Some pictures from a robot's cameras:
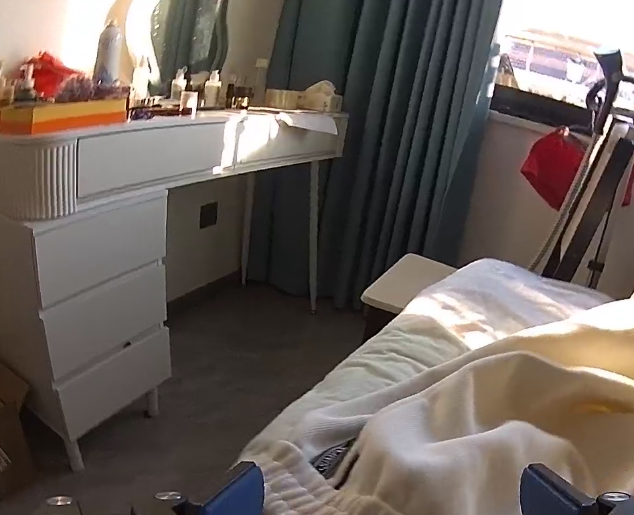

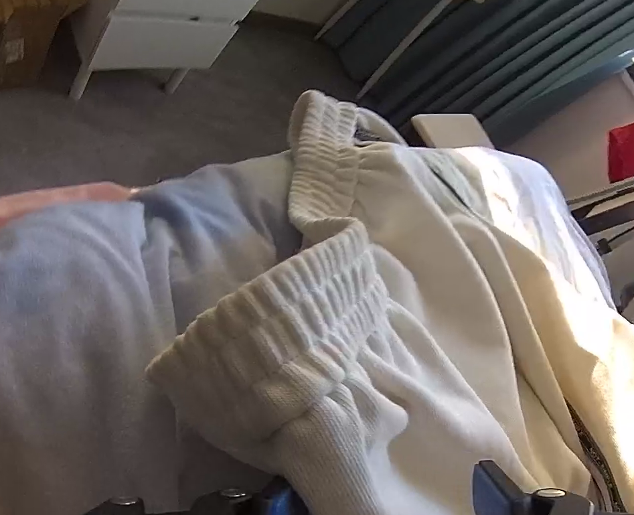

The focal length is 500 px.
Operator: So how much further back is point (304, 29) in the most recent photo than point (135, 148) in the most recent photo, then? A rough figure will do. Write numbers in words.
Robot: eighty-six centimetres
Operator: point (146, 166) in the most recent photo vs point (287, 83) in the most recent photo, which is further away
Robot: point (287, 83) in the most recent photo
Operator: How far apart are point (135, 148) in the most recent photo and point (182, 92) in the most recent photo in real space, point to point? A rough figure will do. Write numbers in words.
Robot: thirty centimetres
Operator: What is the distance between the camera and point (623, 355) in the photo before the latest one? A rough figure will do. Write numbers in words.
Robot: thirty-eight centimetres
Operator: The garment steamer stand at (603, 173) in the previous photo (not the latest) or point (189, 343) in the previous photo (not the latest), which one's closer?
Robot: the garment steamer stand at (603, 173) in the previous photo (not the latest)
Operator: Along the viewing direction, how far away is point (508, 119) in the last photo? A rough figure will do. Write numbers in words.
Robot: one hundred seventy-nine centimetres
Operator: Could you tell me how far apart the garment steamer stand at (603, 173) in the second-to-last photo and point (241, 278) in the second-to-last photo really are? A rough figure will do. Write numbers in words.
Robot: one hundred seventy-one centimetres
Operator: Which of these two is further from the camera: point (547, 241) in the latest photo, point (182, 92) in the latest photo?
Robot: point (182, 92) in the latest photo
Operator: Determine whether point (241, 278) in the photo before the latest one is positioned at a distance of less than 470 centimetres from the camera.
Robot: yes
